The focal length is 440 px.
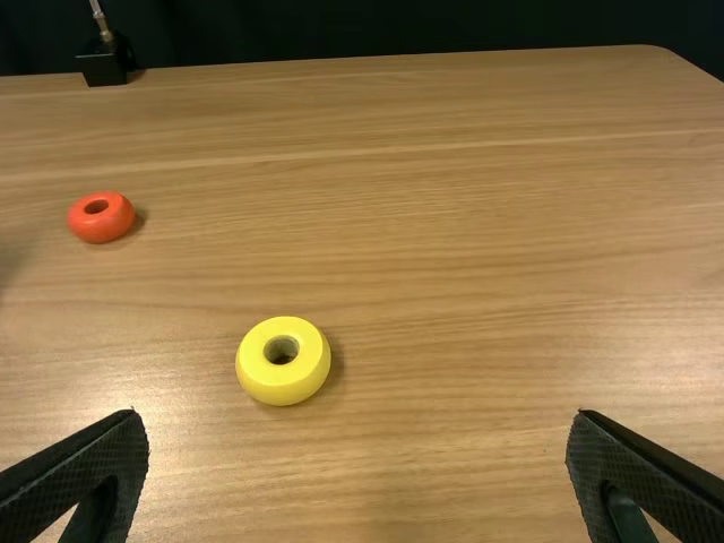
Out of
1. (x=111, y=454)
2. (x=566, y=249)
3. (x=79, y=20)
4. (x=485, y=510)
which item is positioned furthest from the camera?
(x=79, y=20)

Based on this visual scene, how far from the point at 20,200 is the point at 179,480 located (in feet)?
0.96

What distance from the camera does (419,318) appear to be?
0.26m

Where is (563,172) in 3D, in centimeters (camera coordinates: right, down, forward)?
(17.8, -8.6, 37.2)

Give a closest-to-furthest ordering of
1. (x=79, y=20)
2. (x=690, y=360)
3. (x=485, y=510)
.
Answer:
(x=485, y=510), (x=690, y=360), (x=79, y=20)

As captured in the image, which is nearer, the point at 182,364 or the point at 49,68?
the point at 182,364

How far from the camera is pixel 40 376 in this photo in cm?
23.9

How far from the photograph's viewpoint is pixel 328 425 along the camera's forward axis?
0.713ft

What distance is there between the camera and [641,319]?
0.26 m

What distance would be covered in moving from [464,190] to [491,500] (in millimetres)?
235

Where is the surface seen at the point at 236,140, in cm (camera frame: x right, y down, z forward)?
(-11.2, -12.6, 41.6)

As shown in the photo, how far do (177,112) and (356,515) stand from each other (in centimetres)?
43.0

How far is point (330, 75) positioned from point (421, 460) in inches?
18.06

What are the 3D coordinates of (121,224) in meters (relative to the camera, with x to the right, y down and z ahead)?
(-0.168, -0.035, 0.314)

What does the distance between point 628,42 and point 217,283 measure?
2.247 feet

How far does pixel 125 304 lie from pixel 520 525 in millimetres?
249

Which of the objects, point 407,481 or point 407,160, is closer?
point 407,481

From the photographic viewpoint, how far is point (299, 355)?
8.67 inches

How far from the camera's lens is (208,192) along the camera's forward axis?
0.36m

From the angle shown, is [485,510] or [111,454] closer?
[111,454]

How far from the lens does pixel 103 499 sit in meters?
0.08

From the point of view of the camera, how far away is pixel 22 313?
27.1 cm

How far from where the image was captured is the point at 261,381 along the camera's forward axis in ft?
0.69
